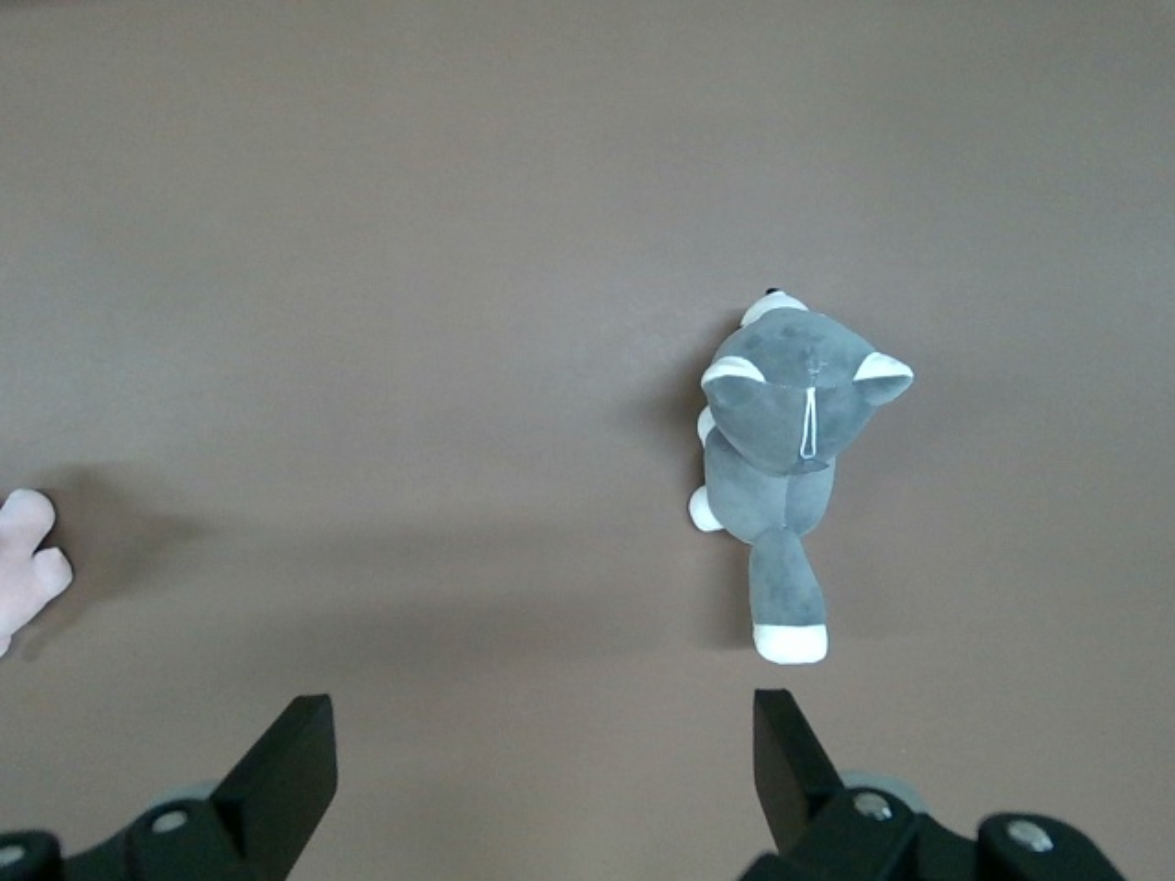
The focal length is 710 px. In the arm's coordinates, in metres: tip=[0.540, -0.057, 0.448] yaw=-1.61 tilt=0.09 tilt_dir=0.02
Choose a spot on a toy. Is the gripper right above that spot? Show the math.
Toy: pixel (794, 384)
Going straight down, the gripper lands at: (577, 497)
Error right in the picture ≈ 0.145 m
Error up in the picture ≈ 0.088 m
Picture right, in the arm's axes = (cos(yaw), sin(yaw)) = (cos(-1.61), sin(-1.61)) = (-0.039, -0.999)
Picture up, in the arm's axes = (-sin(yaw), cos(yaw)) = (0.999, -0.039)
Move = error right × picture right + error up × picture up = 0.145 × (-0.039, -0.999) + 0.088 × (0.999, -0.039) = (0.082, -0.148) m
New position = tip + move = (0.540, -0.057) + (0.082, -0.148) = (0.622, -0.205) m
Distance to move = √(0.082² + (-0.148)²) = 0.169 m
Lined up (within 0.02 m)? 0.169 ≥ 0.02, so no
